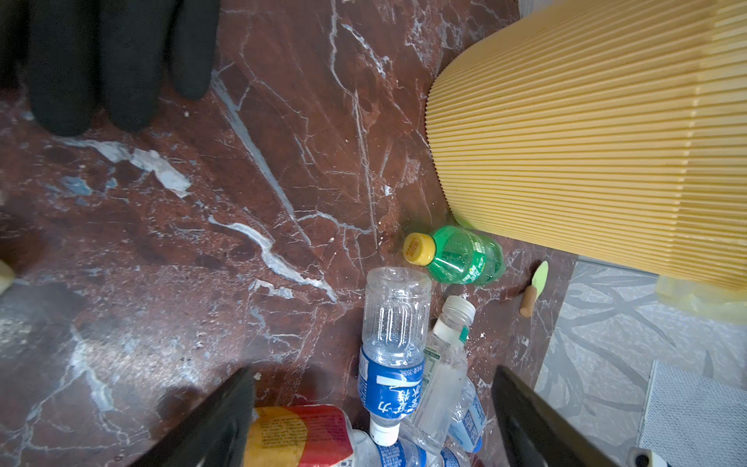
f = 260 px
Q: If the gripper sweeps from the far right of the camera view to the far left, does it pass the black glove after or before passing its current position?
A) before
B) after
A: B)
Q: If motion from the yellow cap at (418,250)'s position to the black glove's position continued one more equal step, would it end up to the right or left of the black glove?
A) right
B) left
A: B)
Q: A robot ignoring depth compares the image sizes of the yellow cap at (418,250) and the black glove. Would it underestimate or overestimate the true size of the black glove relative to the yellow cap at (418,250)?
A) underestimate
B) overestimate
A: B)
